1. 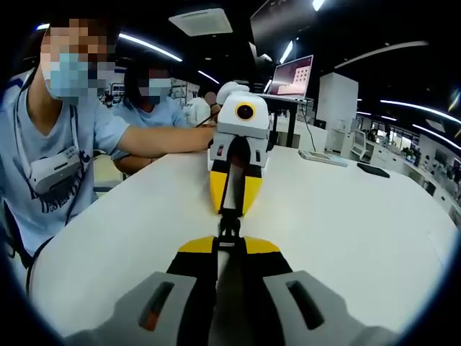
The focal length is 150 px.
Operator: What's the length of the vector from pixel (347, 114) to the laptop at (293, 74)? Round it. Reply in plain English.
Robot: Best guess: 431 cm.
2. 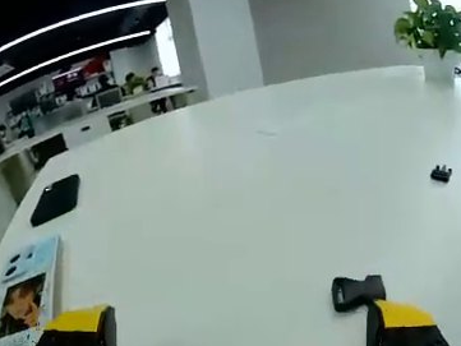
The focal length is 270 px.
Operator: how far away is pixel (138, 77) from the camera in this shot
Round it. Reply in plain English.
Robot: Estimated at 512 cm.
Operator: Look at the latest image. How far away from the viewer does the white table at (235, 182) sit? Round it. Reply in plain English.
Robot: The white table at (235, 182) sits about 29 cm away.
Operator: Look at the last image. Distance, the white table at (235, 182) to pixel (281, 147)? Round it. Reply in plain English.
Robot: roughly 11 cm
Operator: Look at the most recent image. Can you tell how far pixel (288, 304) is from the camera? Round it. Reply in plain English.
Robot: It's about 13 cm away.
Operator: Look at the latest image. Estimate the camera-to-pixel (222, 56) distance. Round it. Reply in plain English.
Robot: Around 292 cm.
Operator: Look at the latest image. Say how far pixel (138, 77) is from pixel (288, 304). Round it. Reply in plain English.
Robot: That's roughly 573 cm.
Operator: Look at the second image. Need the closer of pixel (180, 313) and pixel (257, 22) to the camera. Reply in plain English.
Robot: Pixel (180, 313) is closer to the camera.
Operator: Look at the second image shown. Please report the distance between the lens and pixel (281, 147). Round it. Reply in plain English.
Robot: Its depth is about 36 cm.
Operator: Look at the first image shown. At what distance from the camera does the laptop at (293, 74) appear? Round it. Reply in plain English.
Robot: Maybe 61 cm.
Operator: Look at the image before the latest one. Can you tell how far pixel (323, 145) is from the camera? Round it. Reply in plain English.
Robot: The depth is 172 cm.
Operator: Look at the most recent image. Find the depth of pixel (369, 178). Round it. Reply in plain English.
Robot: The depth is 24 cm.
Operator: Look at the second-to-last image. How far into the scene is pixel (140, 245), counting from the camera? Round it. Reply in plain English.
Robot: It's roughly 11 cm from the lens.
